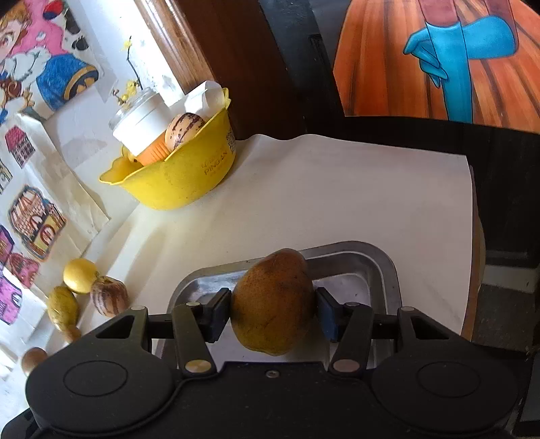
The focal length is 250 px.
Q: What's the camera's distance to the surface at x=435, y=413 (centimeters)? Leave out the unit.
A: 3.5
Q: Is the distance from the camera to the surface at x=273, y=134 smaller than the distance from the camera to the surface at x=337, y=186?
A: No.
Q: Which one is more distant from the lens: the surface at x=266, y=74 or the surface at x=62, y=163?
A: surface at x=266, y=74
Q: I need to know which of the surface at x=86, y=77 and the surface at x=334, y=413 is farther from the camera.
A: surface at x=86, y=77
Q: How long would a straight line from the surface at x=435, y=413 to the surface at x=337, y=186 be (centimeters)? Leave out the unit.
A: 24.5
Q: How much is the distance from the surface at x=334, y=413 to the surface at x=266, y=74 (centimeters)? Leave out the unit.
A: 52.4
